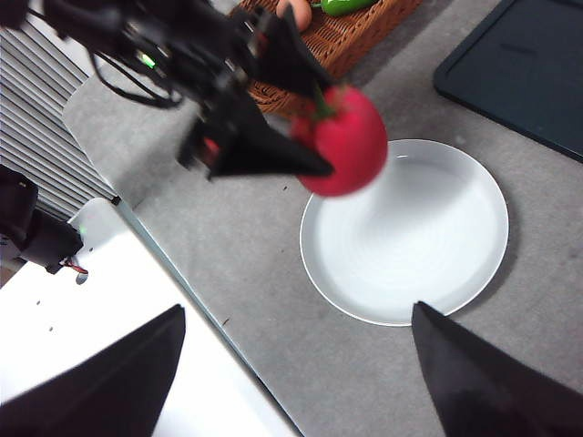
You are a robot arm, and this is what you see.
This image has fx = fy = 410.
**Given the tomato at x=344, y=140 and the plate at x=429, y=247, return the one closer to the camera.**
The tomato

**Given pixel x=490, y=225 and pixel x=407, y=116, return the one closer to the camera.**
Pixel x=490, y=225

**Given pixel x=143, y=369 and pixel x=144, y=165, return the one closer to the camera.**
Pixel x=143, y=369

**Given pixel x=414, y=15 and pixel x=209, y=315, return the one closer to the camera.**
Pixel x=209, y=315

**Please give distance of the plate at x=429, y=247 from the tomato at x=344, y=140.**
Around 15.1 cm

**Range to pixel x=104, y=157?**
Around 61.4 cm

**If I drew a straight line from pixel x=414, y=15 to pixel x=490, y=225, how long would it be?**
Around 29.3 cm

